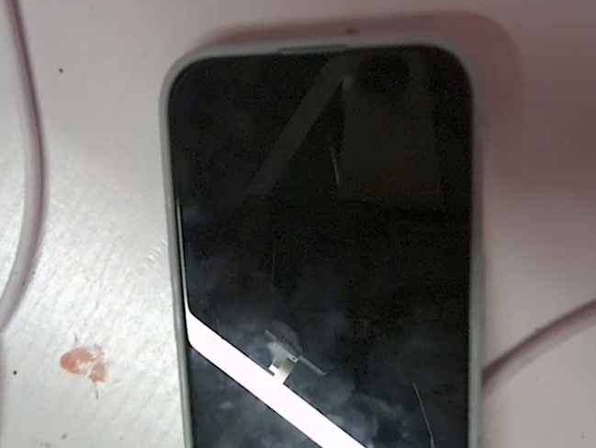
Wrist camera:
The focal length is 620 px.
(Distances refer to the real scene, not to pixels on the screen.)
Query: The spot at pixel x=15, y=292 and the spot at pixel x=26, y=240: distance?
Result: Straight line: 0.6 in.
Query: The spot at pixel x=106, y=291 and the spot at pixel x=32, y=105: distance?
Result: Straight line: 1.9 in.
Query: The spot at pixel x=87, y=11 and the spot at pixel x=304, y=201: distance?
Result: Straight line: 2.7 in.
